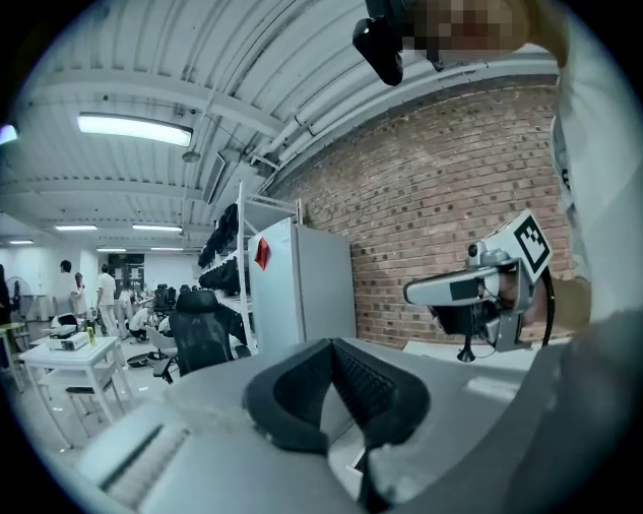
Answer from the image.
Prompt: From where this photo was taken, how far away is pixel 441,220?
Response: 74.5 cm

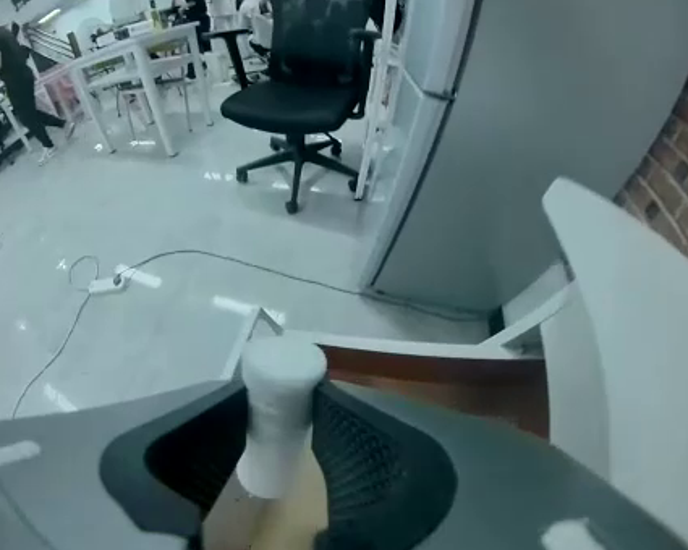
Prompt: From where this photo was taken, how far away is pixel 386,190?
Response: 64.1 cm

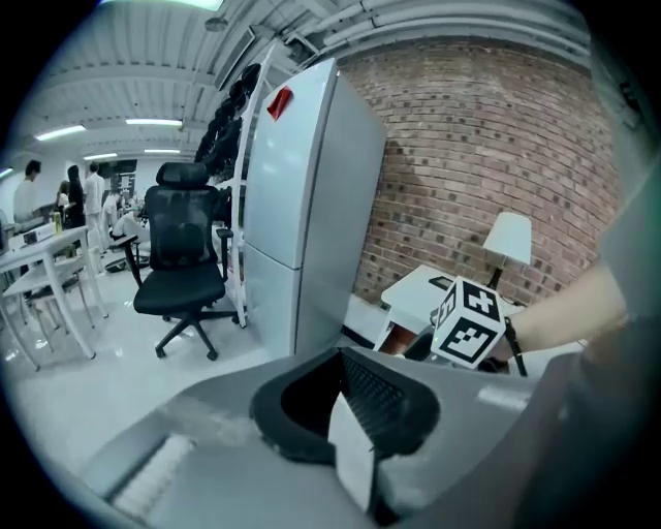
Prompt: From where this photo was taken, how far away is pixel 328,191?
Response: 57.2 cm

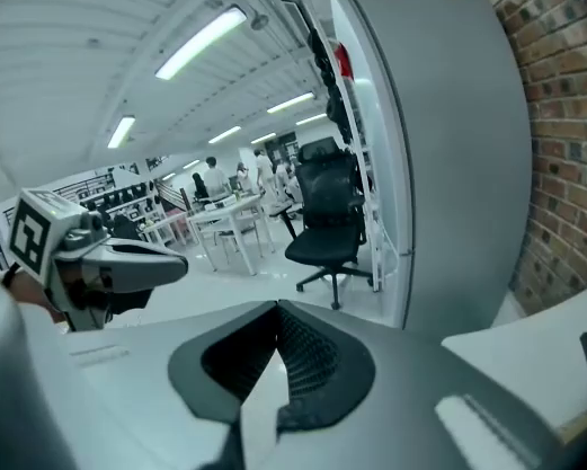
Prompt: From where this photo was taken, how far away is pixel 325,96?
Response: 370.0 cm

